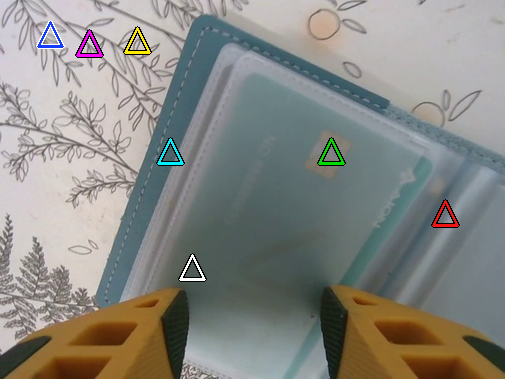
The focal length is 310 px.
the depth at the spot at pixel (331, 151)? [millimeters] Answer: 83 millimetres
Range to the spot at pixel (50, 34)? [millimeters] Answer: 98 millimetres
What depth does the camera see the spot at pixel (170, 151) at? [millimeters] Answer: 97 millimetres
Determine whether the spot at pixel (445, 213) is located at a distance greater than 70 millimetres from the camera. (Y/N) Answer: Y
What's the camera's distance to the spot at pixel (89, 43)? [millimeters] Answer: 97 millimetres
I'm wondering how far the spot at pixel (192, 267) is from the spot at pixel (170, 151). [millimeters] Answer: 37 millimetres
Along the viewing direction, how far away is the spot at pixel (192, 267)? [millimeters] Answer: 98 millimetres
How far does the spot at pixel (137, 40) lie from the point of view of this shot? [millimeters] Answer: 94 millimetres
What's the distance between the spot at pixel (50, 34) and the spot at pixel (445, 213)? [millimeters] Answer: 133 millimetres
